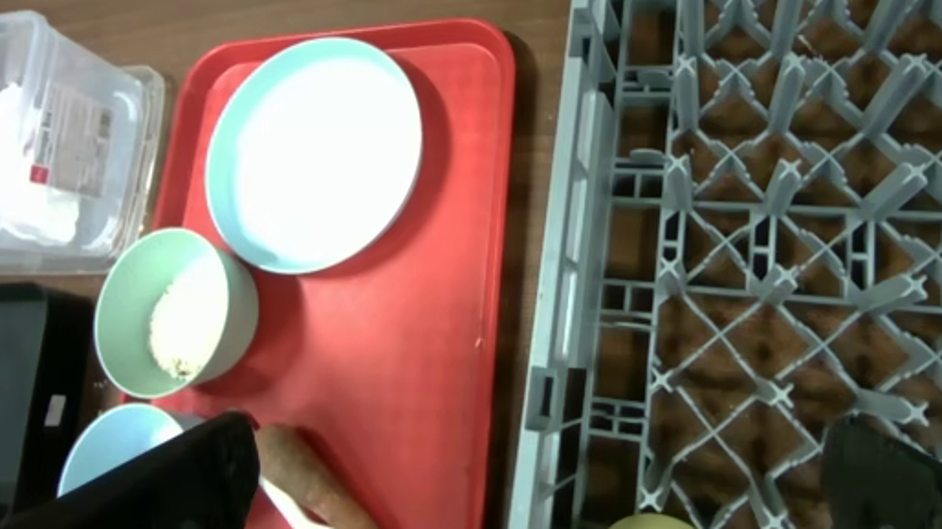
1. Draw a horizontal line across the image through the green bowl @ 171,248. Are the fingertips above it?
Nope.
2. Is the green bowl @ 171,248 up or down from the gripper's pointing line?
In the gripper frame, the vertical direction toward the green bowl @ 171,248 is down.
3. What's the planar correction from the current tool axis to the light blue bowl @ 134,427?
The in-plane displacement from the gripper axis to the light blue bowl @ 134,427 amounts to 28.2 cm left and 22.6 cm down.
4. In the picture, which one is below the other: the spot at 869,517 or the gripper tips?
The spot at 869,517 appears below the gripper tips in the picture.
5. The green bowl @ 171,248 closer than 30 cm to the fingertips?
nope
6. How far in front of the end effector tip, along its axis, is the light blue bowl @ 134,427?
The along-axis distance from the fingertips to the light blue bowl @ 134,427 works out to 24.0 cm.
